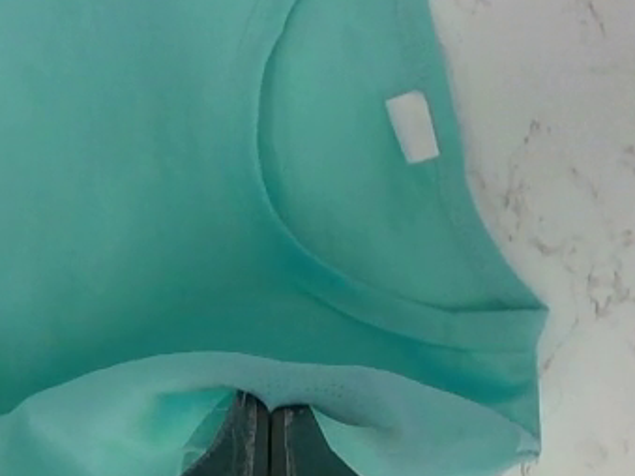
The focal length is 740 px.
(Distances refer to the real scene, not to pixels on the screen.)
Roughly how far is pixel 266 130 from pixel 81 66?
0.259ft

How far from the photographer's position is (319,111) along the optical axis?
0.299 metres

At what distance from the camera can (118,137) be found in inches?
11.69

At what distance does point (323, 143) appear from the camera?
0.299 meters

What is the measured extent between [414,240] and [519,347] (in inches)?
2.36

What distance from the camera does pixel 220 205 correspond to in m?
0.297

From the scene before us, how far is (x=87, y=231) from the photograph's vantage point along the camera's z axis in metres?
0.296

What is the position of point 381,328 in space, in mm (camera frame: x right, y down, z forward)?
(26, 37, 298)

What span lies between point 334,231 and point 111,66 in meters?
0.111

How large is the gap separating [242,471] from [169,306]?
8.14 inches

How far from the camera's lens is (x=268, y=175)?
299 millimetres

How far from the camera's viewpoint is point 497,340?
0.960 feet

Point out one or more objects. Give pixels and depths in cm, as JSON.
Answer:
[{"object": "white label", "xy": [411, 128], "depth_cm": 30.0}, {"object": "collar", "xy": [435, 293], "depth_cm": 30.1}]

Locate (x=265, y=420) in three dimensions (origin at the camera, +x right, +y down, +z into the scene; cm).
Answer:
(-0.9, 3.1, 12.1)

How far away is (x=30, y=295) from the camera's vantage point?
0.971ft
